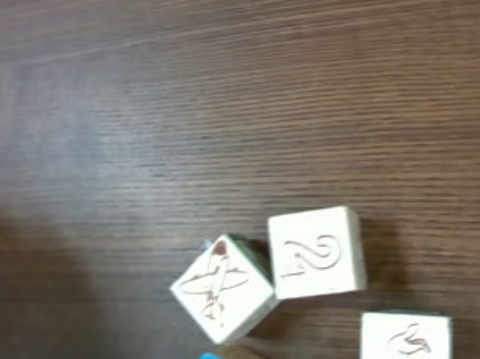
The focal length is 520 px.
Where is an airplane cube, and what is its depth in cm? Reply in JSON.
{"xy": [224, 290], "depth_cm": 18.8}
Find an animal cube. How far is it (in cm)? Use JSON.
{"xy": [319, 261], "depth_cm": 18.0}
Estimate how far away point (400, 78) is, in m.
0.209
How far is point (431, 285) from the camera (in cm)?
20.0
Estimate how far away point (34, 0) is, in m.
0.256
